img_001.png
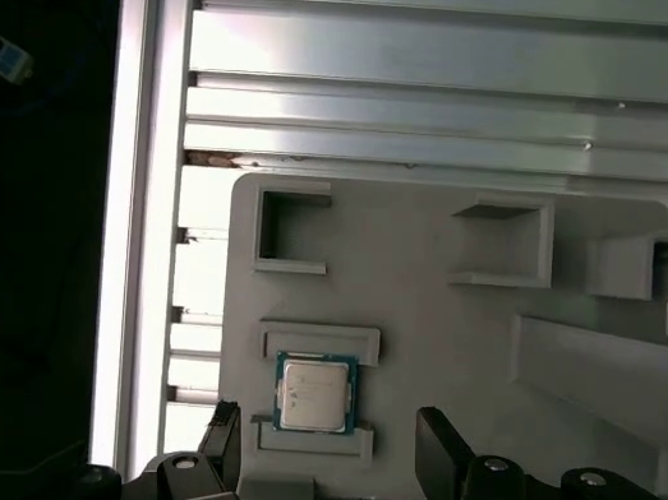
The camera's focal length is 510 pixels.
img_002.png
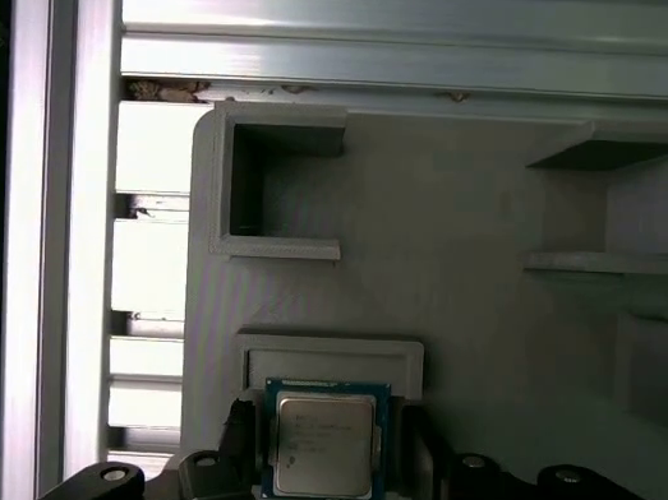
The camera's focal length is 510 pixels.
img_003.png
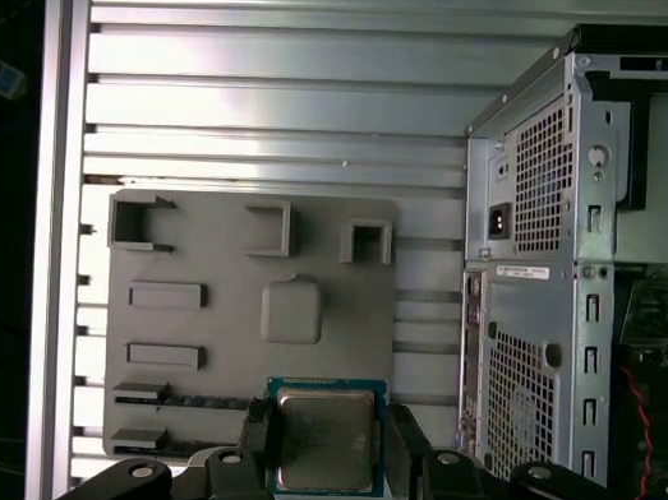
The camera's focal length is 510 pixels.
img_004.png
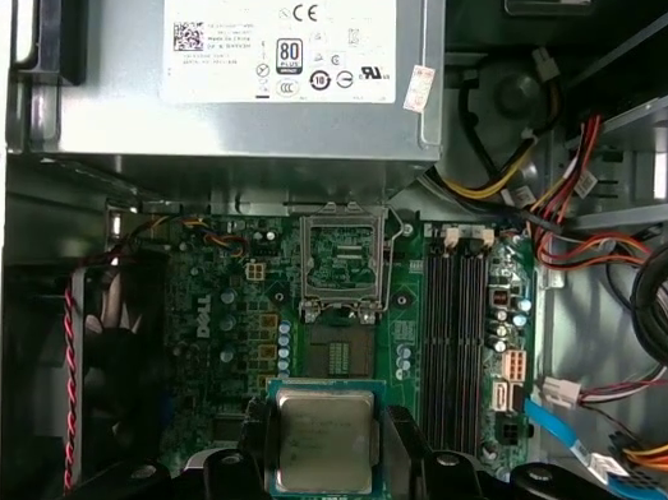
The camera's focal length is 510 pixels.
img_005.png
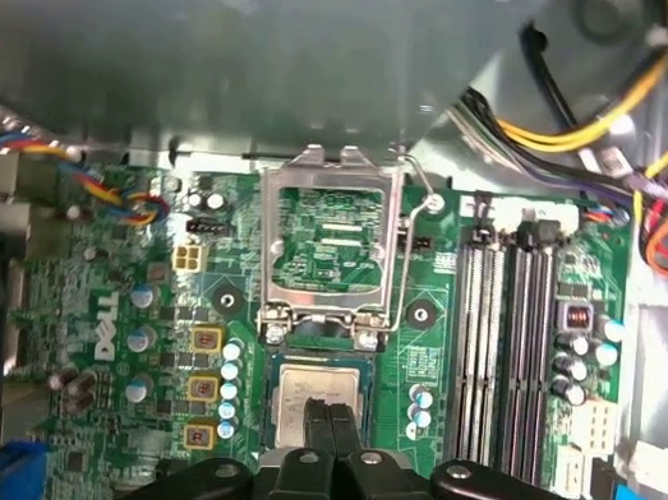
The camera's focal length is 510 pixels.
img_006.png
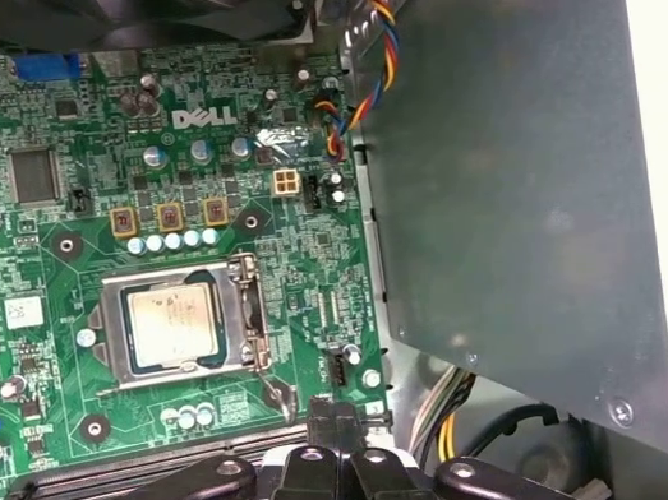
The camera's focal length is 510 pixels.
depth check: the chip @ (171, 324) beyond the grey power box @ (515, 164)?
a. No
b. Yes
b
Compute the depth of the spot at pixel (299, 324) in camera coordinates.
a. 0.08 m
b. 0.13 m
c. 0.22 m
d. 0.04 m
c
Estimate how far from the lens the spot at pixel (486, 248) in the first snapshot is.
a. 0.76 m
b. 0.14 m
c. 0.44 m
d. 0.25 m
d
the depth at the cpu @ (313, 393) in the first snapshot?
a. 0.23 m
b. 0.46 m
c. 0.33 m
a
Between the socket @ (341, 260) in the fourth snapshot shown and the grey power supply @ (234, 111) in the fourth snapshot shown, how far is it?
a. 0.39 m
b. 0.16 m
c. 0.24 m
b
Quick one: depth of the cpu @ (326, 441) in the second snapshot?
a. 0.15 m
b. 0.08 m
a
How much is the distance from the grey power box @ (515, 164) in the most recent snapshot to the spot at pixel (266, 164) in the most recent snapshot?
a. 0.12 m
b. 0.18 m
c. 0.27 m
a
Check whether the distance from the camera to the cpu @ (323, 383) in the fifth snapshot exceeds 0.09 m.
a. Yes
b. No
a
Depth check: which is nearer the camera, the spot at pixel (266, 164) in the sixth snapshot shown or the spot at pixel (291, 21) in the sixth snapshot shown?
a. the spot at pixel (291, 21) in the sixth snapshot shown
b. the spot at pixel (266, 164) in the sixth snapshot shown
a
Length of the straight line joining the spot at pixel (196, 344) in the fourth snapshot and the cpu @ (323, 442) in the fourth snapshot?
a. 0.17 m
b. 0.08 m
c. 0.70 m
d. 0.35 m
a
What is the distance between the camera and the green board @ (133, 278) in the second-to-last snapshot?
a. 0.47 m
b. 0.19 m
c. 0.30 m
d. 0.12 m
b
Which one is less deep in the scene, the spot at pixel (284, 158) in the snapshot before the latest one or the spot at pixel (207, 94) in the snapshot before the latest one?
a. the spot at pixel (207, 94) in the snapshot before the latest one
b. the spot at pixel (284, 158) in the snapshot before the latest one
a
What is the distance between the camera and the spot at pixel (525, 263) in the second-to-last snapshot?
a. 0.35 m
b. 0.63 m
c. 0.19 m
c
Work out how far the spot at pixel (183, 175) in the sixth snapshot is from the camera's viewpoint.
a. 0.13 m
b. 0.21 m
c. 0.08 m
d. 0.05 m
b
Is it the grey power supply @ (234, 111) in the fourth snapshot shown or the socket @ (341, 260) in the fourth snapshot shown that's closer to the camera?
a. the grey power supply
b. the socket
a
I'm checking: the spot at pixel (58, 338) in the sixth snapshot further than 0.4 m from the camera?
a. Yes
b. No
b
